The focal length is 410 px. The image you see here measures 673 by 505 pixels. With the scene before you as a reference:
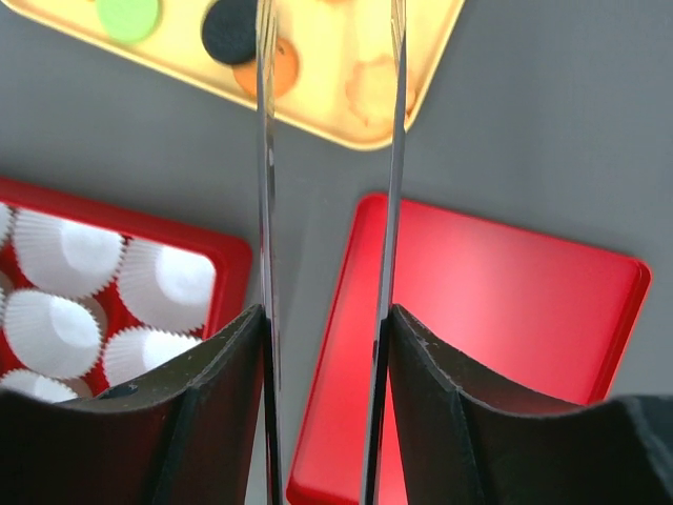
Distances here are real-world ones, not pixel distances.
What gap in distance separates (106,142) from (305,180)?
0.474 feet

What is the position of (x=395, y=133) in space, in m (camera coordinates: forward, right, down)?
(0.262, 0.038, -0.078)

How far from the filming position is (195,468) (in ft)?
0.227

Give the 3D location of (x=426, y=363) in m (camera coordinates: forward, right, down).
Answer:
(0.091, 0.020, 0.024)

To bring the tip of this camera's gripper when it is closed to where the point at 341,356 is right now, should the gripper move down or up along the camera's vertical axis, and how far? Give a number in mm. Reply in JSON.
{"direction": "down", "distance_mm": 52}

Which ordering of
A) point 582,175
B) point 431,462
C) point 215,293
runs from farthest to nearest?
1. point 582,175
2. point 215,293
3. point 431,462

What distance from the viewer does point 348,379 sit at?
0.301 metres

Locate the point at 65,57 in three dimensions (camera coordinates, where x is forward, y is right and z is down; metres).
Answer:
(0.282, -0.187, -0.137)

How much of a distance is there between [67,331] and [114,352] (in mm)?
40

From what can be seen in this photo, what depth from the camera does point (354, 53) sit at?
0.265 meters

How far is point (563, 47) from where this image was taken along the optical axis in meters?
0.255

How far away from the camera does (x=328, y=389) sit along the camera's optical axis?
0.995 ft

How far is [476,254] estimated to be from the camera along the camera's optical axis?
0.914 feet

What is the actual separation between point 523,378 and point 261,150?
242 mm

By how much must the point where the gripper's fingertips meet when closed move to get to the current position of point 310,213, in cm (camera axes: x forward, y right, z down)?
(13.6, -1.4, -5.0)

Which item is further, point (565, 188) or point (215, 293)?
point (565, 188)

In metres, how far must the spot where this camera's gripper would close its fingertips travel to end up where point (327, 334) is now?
0.151

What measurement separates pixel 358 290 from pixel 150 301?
143 millimetres

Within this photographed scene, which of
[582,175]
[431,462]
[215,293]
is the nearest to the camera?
[431,462]

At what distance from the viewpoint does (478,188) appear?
273 millimetres

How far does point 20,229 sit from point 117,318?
0.281ft

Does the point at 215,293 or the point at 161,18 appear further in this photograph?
the point at 161,18

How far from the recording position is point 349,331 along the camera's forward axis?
29.5 cm

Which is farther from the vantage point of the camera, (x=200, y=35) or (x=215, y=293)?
(x=200, y=35)

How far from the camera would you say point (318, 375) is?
302 mm

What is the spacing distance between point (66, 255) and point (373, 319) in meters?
0.222

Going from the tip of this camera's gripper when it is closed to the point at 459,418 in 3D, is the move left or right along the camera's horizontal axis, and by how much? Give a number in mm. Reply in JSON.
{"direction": "right", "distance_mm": 23}
